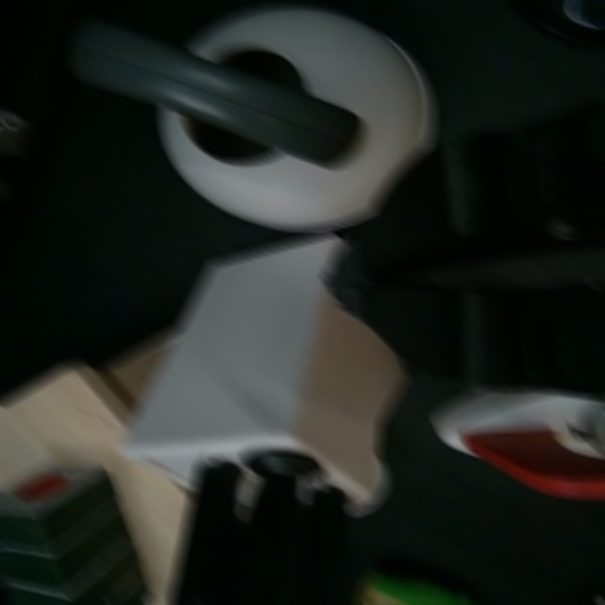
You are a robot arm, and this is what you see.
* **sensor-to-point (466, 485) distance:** 10 inches
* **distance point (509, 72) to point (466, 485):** 10 inches
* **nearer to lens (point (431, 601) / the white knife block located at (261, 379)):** the white knife block located at (261, 379)
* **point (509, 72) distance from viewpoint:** 7 inches
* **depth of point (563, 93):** 7 inches
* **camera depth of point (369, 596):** 11 inches
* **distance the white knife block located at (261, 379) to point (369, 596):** 9 inches
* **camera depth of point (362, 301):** 4 inches
